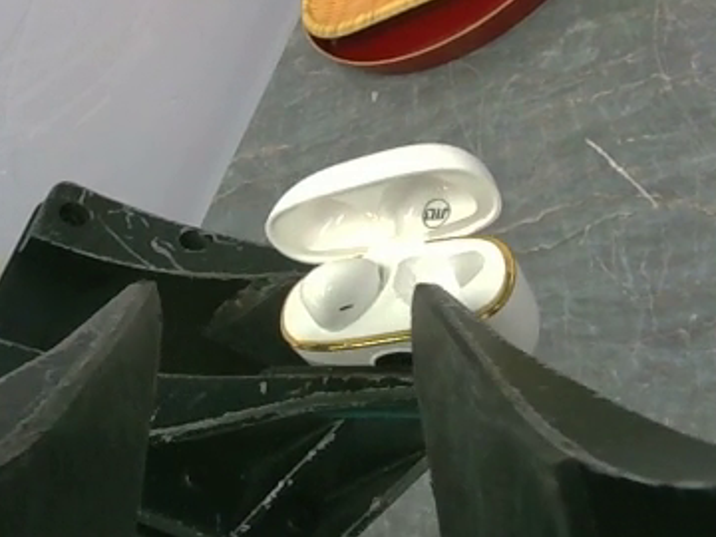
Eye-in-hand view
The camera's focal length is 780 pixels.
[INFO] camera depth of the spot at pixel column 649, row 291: 42 cm
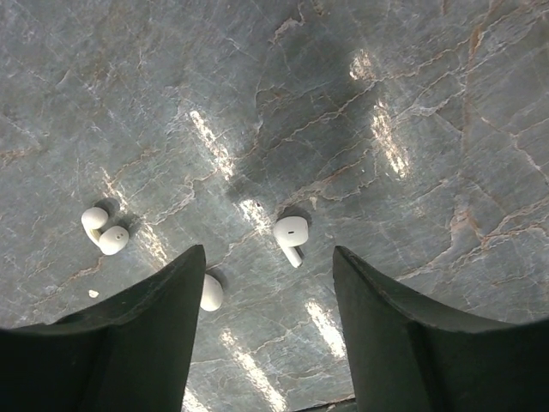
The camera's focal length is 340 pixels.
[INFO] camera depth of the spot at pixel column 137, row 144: 17 cm
